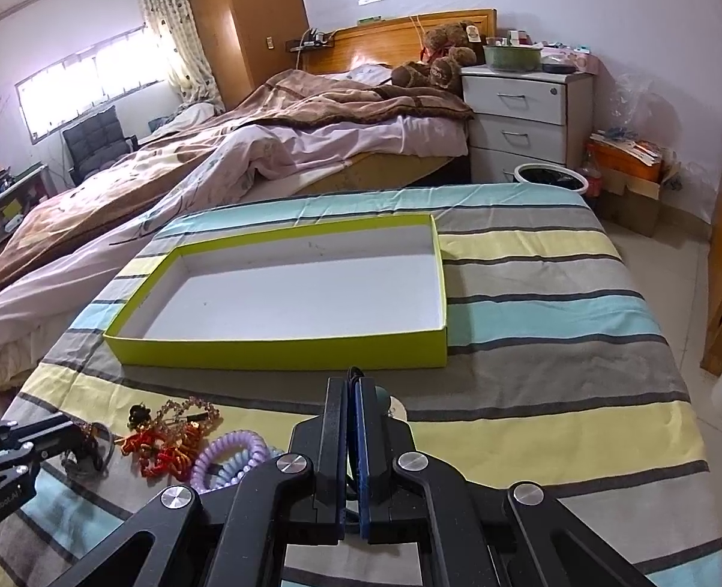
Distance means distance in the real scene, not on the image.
How far is point 401,2 to point 270,69?
approx. 1009 mm
I'd like the distance from the camera to point 165,337.
approx. 299 mm
Can you see whether point 270,69 or point 314,179 is farther from the camera?
point 270,69
Need the farther of point 478,61 and point 98,412 from the camera.
point 478,61
From this vantage point, how far off is point 401,2?
approx. 1577 mm
